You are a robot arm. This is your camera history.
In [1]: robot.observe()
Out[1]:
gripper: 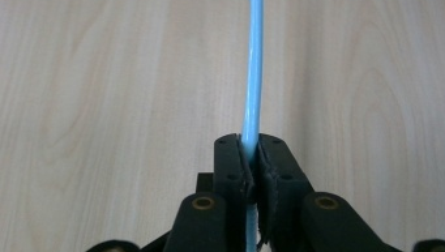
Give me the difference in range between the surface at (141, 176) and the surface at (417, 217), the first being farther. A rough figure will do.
4 cm.
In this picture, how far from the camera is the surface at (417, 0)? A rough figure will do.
16 cm.
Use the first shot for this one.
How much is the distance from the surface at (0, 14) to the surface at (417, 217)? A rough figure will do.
32 cm.
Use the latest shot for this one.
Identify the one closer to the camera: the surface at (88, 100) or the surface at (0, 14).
The surface at (88, 100).
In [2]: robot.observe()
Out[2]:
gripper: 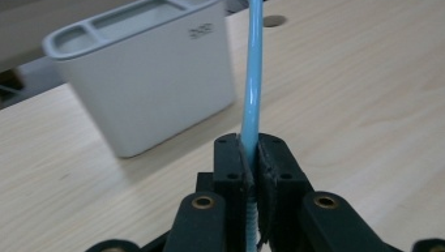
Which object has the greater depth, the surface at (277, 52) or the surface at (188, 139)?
The surface at (277, 52).
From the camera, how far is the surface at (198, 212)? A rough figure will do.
7 cm.
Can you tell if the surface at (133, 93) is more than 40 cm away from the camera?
No.
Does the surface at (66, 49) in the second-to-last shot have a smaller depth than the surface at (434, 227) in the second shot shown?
No.
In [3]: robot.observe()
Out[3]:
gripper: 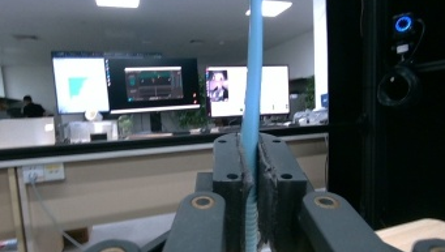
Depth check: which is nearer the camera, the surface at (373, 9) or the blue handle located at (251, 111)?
The blue handle located at (251, 111).
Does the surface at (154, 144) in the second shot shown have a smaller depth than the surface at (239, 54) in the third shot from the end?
No.
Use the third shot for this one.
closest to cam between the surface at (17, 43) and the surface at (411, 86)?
The surface at (411, 86).
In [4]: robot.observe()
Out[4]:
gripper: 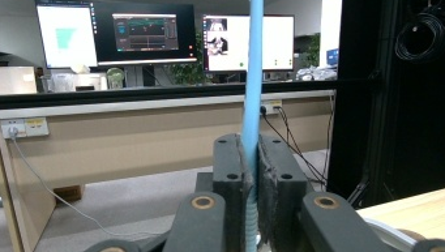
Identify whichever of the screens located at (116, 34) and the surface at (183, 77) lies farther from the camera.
The surface at (183, 77).
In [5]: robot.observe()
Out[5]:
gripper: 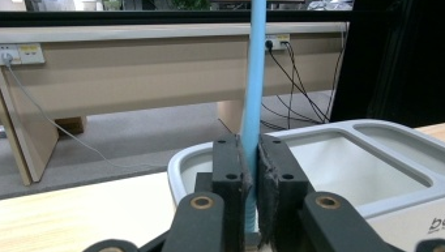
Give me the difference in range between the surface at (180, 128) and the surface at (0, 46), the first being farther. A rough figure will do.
94 cm.
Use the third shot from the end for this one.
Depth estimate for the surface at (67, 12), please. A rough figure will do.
427 cm.
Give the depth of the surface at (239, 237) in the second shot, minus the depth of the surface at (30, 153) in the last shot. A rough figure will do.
-137 cm.
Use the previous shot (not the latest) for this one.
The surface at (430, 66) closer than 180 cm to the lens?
Yes.
